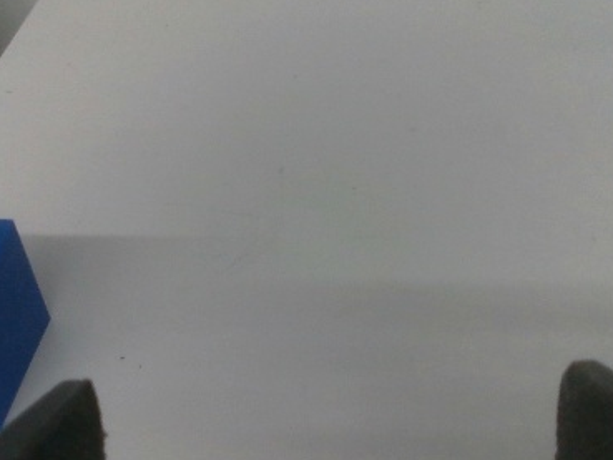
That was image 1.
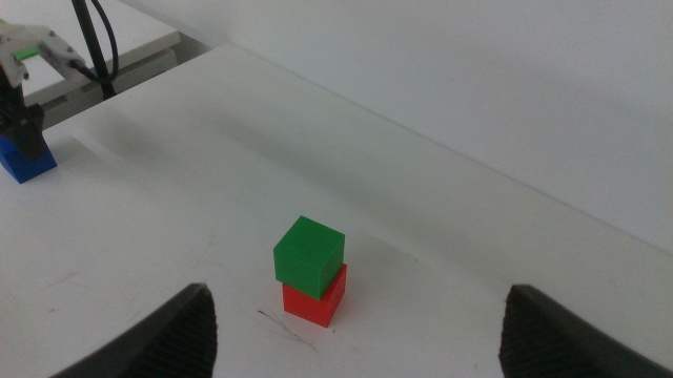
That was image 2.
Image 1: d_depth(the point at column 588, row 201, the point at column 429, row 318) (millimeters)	48
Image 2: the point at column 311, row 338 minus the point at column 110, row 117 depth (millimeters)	-242
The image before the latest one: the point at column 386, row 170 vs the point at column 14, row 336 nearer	point at column 14, row 336
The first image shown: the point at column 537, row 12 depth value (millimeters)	460
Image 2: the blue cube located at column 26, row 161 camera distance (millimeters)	596
